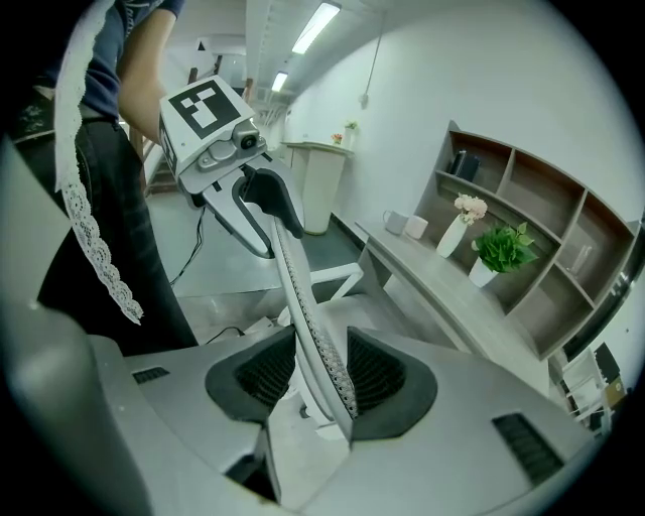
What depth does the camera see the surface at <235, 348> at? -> Around 6.3 centimeters
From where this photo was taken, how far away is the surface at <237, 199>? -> Around 14.4 centimeters
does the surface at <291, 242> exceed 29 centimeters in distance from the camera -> No
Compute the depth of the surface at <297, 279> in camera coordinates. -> Around 13.8 centimeters
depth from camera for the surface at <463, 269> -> Around 53.9 centimeters
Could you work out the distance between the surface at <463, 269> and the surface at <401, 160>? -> Around 77.0 centimeters
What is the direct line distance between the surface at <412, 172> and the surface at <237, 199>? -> Around 103.1 centimeters
